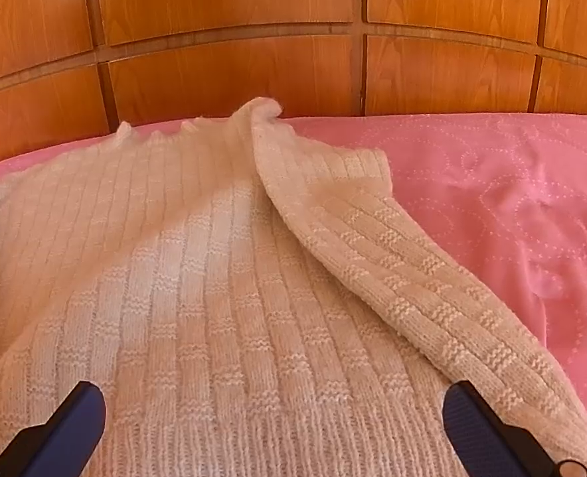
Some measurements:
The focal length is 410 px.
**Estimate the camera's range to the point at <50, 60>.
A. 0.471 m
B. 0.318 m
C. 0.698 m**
A

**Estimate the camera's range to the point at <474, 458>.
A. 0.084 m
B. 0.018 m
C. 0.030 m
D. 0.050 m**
A

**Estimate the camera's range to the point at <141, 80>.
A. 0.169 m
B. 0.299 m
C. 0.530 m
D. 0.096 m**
C

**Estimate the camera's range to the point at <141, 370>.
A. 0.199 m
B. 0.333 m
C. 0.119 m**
A

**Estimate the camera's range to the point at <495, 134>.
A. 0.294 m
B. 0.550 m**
B

